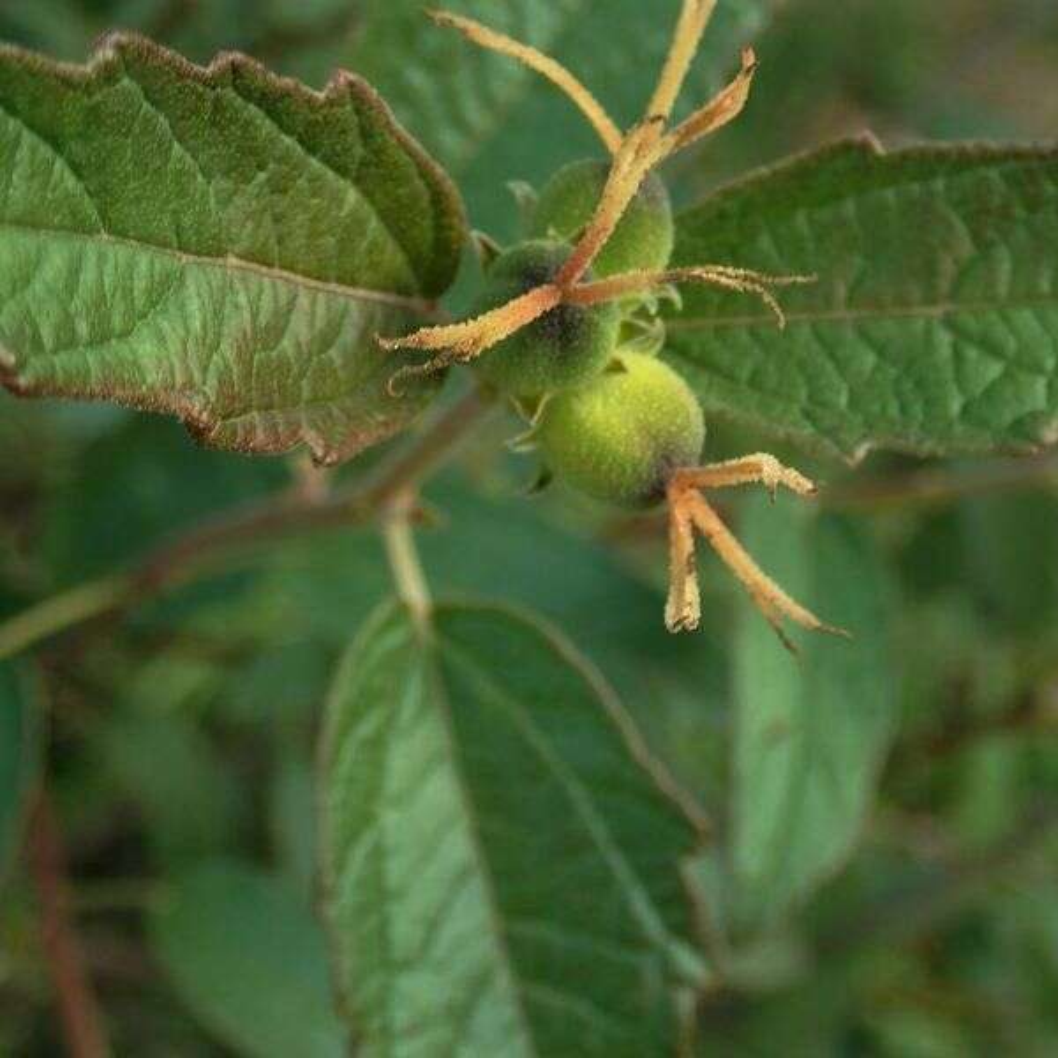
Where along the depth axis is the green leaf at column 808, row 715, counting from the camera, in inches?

Roughly 7.6 in.

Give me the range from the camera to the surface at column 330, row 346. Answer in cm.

Roughly 13.1 cm.

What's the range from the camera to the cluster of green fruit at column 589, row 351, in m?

Roughly 0.126 m.

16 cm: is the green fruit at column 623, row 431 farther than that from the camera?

No.

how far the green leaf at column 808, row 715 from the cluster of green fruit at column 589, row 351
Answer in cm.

Roughly 7.2 cm.

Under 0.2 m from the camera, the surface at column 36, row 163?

Yes.

